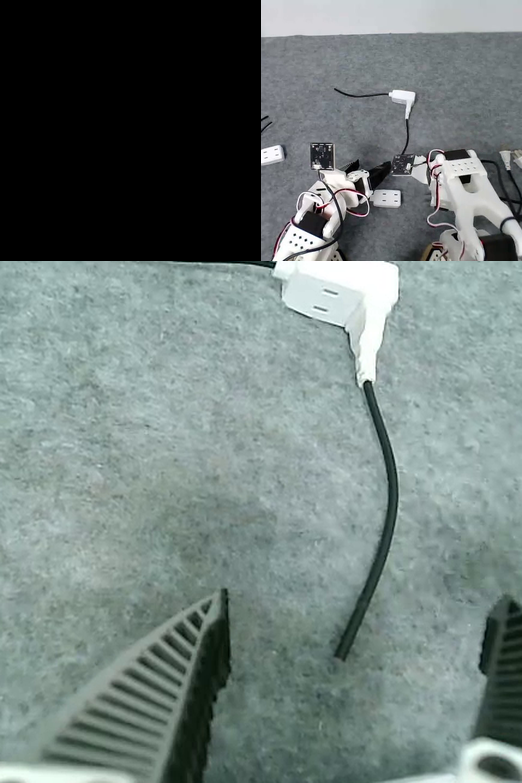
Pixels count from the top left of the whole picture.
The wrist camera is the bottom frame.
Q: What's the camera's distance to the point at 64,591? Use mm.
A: 165 mm
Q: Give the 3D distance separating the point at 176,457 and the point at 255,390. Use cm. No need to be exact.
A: 5 cm
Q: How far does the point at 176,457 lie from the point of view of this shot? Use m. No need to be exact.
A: 0.20 m
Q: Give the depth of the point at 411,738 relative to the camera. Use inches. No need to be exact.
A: 7 in
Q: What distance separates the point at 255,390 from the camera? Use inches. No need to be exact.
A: 9 in
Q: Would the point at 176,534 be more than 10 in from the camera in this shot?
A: no
